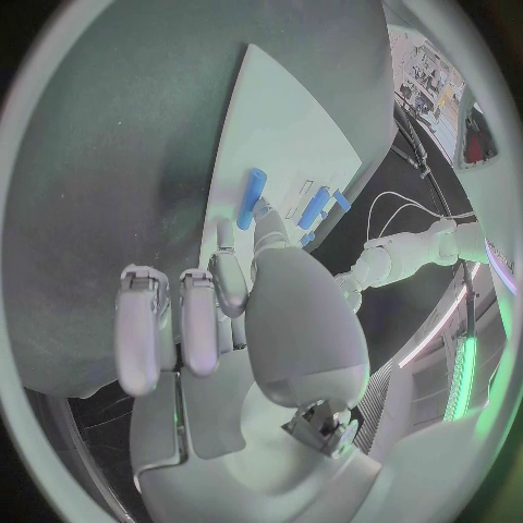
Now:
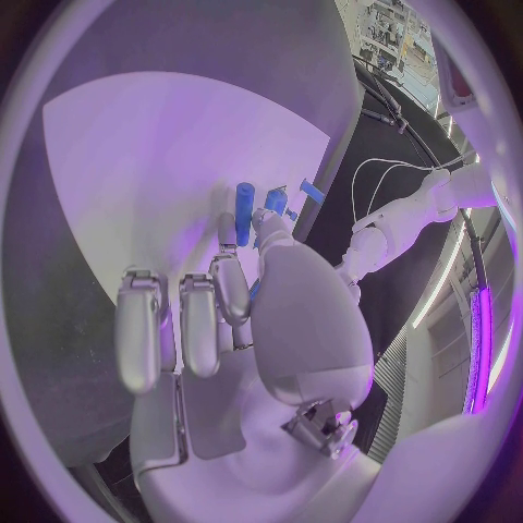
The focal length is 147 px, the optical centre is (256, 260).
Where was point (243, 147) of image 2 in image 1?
[316, 149]
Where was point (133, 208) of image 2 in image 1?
[260, 151]
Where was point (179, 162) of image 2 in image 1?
[289, 140]
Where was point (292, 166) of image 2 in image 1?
[334, 174]
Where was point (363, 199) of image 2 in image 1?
[377, 226]
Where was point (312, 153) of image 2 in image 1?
[347, 169]
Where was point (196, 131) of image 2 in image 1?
[303, 127]
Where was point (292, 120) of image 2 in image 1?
[344, 142]
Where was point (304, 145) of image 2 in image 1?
[345, 162]
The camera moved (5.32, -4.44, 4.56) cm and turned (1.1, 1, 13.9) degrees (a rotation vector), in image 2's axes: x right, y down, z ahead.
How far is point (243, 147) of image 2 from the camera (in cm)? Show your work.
In image 1: (316, 149)
Lens distortion: too large to triangulate
Depth ≈ 10.8 cm
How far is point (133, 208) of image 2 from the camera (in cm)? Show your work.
In image 1: (260, 151)
Lens distortion: too large to triangulate
Depth ≈ 6.4 cm
